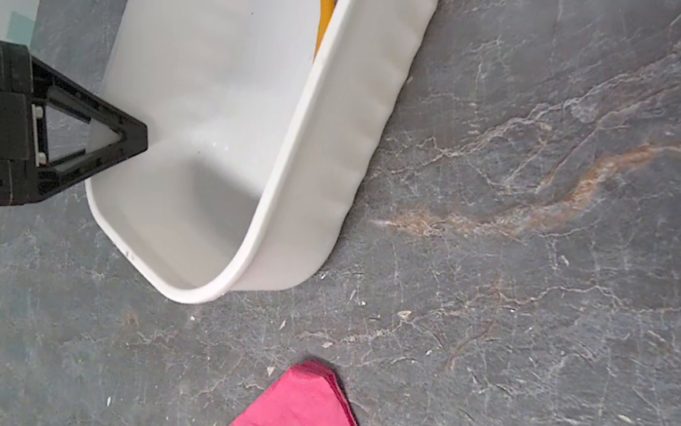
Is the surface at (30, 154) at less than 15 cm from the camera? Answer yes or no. no
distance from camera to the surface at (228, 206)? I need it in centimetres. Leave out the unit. 33
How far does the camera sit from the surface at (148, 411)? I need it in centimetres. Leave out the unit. 35
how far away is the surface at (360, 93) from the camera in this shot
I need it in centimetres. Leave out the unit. 23
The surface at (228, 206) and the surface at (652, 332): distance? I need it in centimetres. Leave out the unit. 23
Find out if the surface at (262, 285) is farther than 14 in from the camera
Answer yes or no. no
